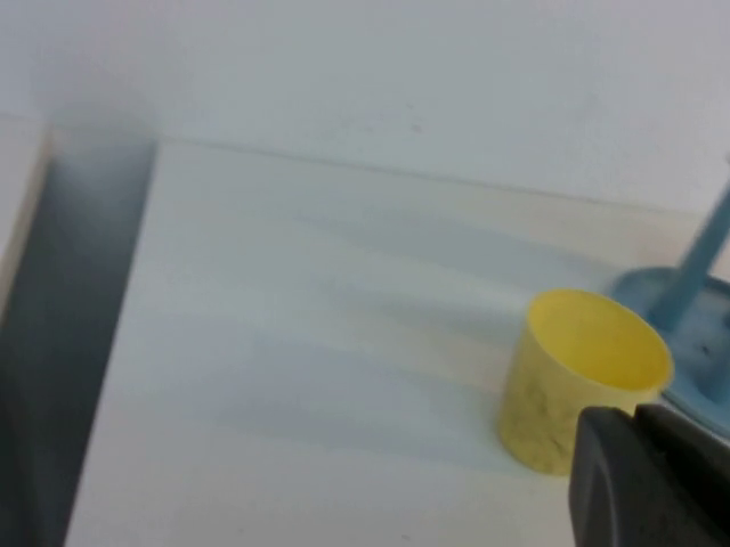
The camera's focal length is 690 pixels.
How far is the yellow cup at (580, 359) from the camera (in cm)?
40.6
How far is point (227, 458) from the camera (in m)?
0.369
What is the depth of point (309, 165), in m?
0.642
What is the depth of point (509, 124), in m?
0.649
